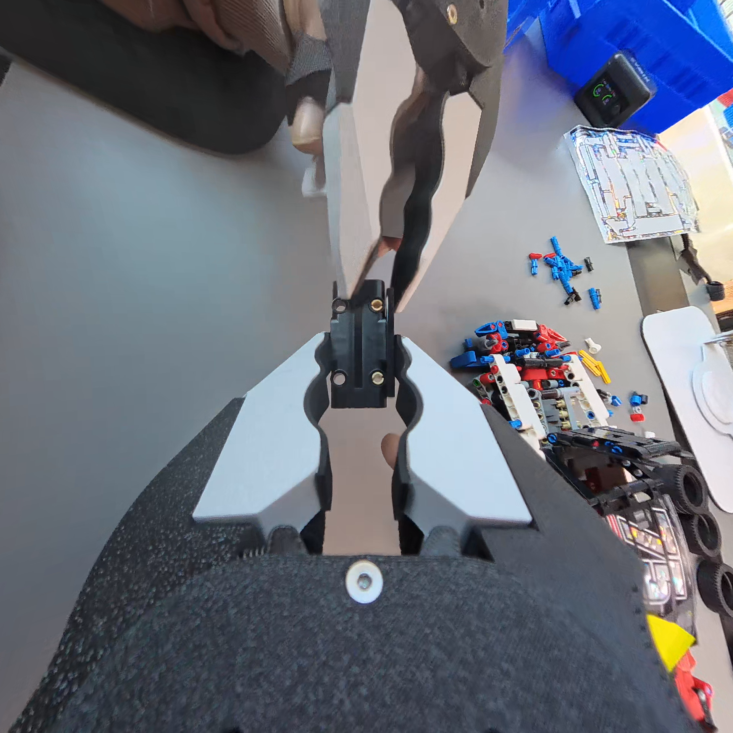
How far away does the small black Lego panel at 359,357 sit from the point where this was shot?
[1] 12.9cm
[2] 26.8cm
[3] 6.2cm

1

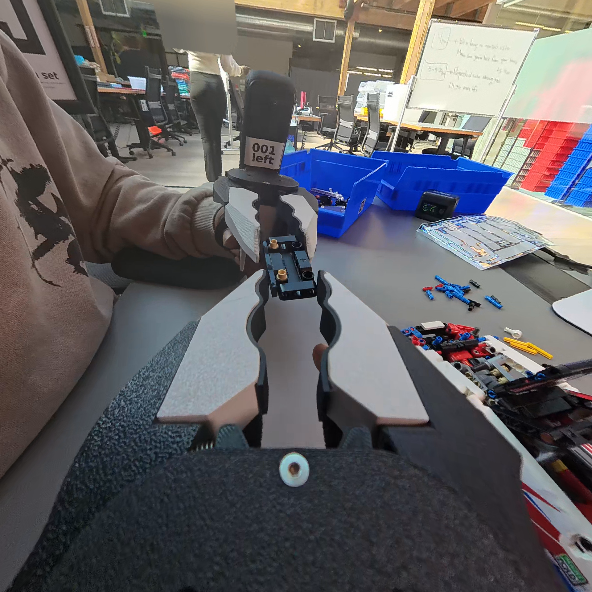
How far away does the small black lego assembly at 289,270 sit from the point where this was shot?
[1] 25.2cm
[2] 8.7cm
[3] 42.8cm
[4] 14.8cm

4

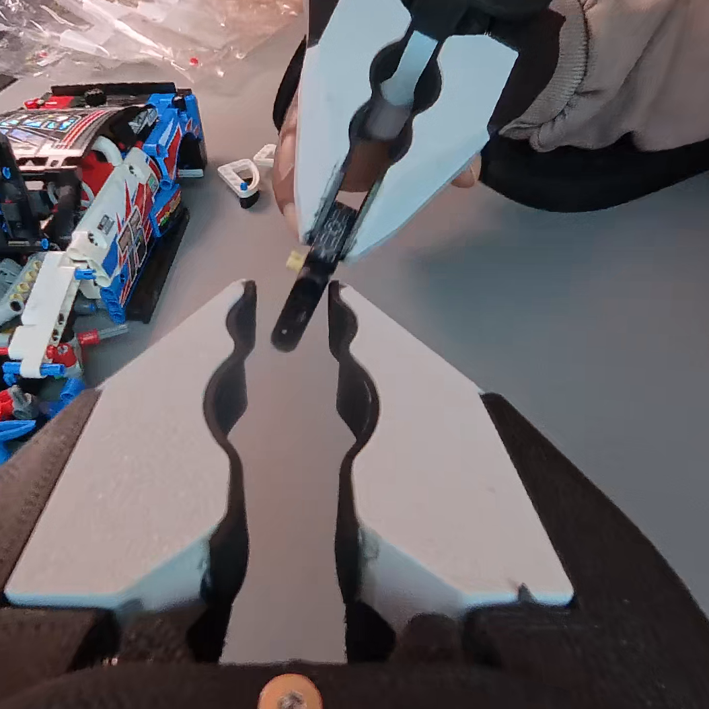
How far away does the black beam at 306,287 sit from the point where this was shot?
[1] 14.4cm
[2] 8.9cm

1

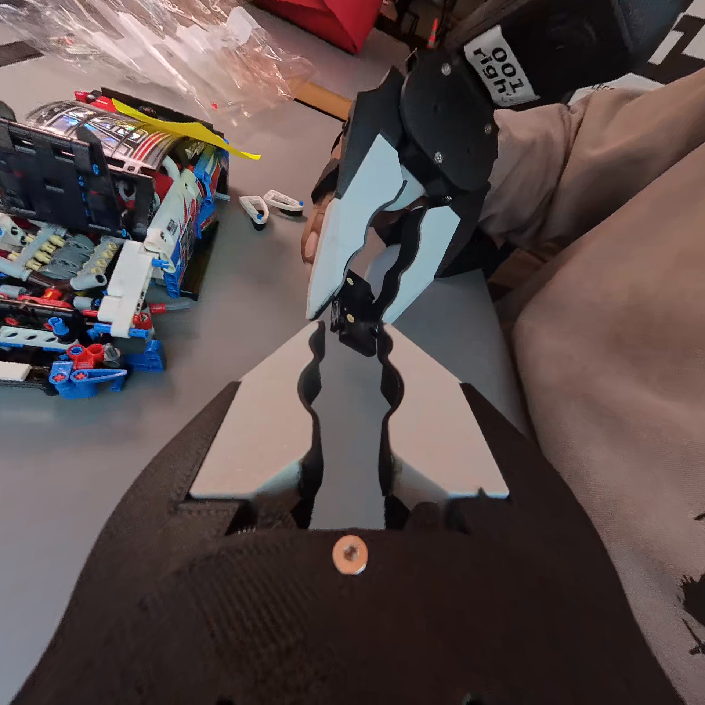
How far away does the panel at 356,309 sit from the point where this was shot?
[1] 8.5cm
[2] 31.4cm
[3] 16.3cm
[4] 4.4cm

3

